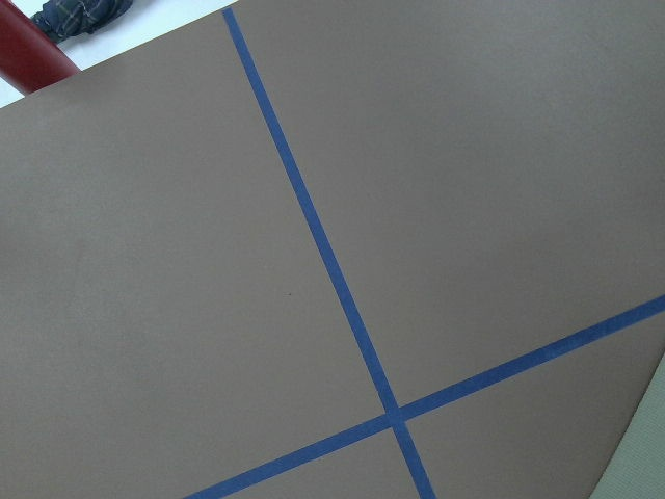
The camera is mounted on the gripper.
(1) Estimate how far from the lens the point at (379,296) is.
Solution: The point at (379,296) sits about 37.1cm away.
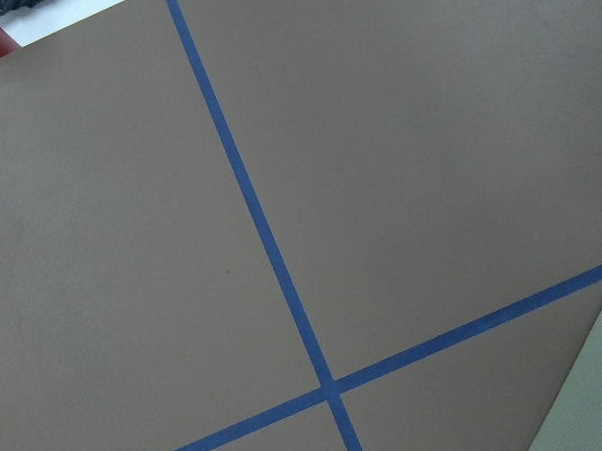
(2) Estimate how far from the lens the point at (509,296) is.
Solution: The point at (509,296) sits about 37.8cm away.
